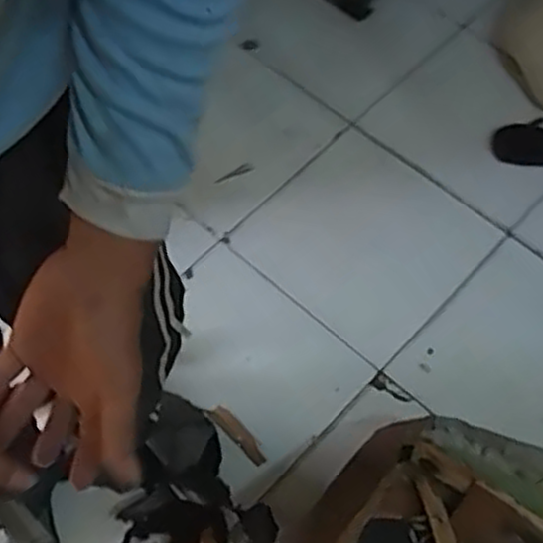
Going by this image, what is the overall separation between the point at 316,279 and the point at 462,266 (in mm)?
275

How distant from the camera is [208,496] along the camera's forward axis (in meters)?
1.21

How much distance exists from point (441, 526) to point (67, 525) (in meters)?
0.57

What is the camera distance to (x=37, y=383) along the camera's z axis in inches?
21.28

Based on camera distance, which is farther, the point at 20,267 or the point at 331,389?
the point at 331,389

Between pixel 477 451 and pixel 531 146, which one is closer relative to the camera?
pixel 477 451

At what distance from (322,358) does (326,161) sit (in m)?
0.43

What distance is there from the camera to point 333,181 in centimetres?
154.4

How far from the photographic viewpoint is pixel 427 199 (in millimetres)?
1525

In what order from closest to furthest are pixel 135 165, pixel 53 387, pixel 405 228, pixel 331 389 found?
1. pixel 135 165
2. pixel 53 387
3. pixel 331 389
4. pixel 405 228

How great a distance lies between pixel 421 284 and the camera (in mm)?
1430

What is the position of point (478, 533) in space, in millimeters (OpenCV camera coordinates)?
(301, 380, 1108)

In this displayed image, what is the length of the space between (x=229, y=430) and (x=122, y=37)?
0.94 meters

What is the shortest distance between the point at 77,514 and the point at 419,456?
532 mm

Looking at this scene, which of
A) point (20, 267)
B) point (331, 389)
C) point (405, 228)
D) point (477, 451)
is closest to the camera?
point (20, 267)

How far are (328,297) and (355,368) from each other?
0.15 m

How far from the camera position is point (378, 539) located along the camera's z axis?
3.606ft

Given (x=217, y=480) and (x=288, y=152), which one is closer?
(x=217, y=480)

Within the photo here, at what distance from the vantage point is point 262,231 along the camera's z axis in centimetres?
145.7

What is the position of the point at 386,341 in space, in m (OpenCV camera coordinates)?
(0.204, 0.126, 1.370)

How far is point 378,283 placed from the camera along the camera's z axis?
143.2 centimetres

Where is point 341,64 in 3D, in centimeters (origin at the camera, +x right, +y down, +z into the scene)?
(14.9, -44.2, 167.7)

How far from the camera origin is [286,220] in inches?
58.40
